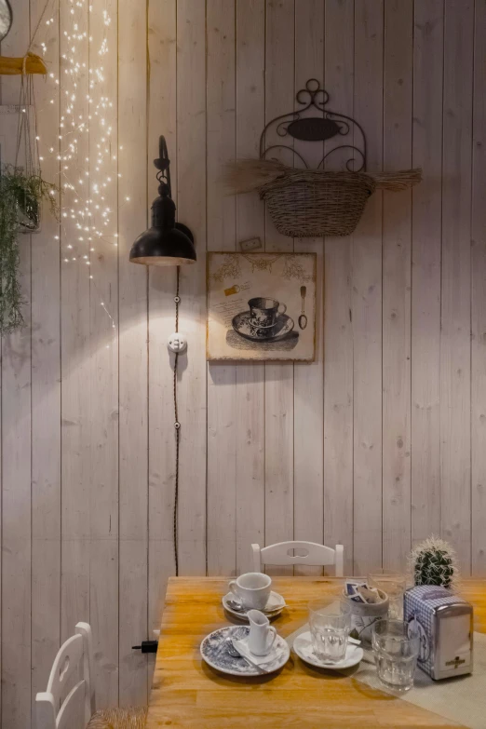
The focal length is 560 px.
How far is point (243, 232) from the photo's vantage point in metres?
2.13

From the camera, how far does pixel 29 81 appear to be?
210cm

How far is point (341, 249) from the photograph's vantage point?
2.15 meters

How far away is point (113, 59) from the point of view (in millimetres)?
2113

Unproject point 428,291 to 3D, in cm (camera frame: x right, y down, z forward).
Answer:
(72, -28, 216)

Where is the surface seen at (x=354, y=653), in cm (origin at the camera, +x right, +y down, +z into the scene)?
(28, 74, 143)

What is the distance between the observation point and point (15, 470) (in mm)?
2131

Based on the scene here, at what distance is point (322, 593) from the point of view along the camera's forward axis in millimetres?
1835

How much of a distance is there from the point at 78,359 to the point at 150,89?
106 centimetres

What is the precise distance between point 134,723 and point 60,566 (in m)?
0.63

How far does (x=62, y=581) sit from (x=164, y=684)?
0.94 m

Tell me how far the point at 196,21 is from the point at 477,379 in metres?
1.73

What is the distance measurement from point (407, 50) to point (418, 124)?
0.28m

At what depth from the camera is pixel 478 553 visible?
218 cm

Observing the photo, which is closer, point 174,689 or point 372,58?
point 174,689

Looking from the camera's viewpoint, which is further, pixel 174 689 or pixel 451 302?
pixel 451 302

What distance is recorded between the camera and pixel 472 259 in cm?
217

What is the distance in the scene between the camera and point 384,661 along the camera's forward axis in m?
1.33

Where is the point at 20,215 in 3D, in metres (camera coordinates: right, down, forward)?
(-0.80, -0.54, 2.02)

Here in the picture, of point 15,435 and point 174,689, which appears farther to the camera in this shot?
point 15,435

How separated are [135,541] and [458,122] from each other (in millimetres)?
2033
